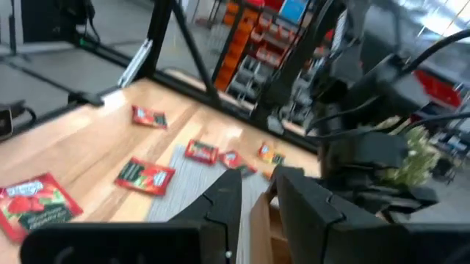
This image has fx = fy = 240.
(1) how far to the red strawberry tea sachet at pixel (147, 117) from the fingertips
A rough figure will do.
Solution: 45 cm.
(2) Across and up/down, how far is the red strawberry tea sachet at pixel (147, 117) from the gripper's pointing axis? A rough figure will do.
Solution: 20 cm to the left, 9 cm down.
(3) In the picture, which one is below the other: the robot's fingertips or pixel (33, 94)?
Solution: The robot's fingertips.
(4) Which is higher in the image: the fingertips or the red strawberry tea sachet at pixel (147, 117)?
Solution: The red strawberry tea sachet at pixel (147, 117).
